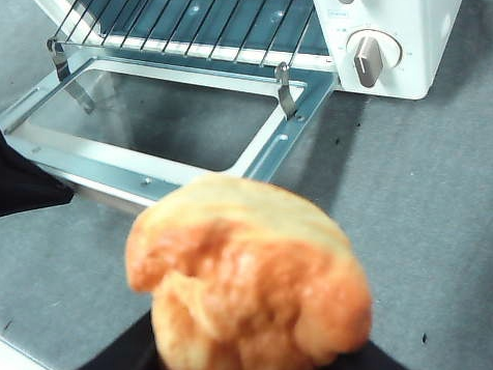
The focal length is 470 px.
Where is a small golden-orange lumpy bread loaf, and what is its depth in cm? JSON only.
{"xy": [245, 290], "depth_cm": 7.5}
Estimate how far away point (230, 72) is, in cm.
41.0
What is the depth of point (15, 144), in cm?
42.3
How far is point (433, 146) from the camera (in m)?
0.349
